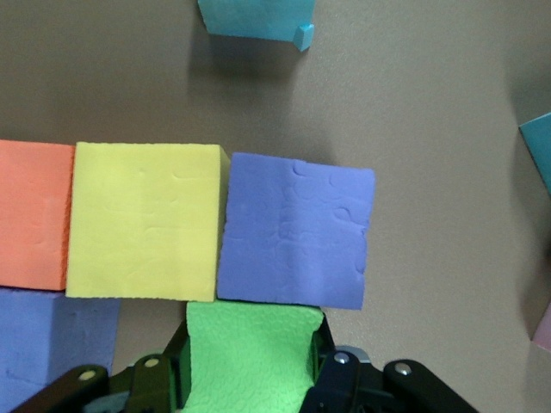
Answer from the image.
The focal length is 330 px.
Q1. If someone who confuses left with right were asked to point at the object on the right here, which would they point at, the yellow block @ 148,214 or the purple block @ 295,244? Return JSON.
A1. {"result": "the yellow block"}

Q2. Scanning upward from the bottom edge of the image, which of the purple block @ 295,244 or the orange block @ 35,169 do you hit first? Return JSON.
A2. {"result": "the purple block"}

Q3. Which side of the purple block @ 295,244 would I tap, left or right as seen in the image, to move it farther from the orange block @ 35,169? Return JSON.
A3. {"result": "left"}

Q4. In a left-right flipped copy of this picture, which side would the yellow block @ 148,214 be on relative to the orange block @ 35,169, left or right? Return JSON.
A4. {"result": "left"}

